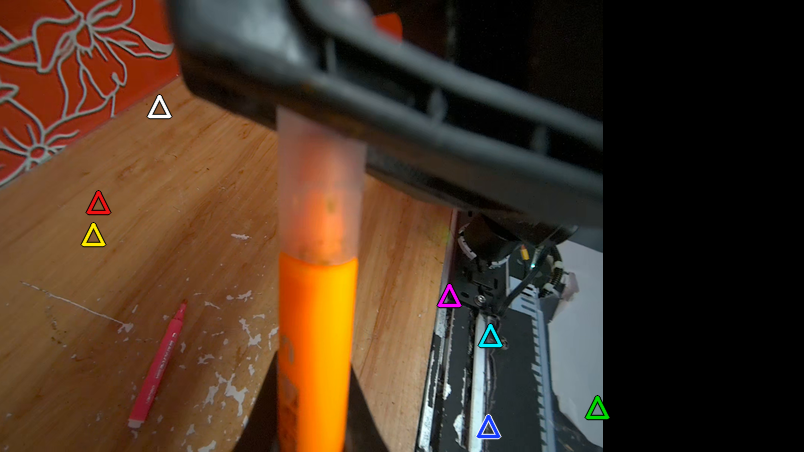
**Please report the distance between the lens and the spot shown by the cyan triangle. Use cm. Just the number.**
32.1

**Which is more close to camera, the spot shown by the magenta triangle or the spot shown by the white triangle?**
spot shown by the magenta triangle

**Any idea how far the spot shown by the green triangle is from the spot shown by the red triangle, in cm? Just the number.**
71.7

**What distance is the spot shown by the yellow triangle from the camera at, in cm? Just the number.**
39.3

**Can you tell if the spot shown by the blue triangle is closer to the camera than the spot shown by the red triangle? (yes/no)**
yes

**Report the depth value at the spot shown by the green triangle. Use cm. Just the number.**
28.0

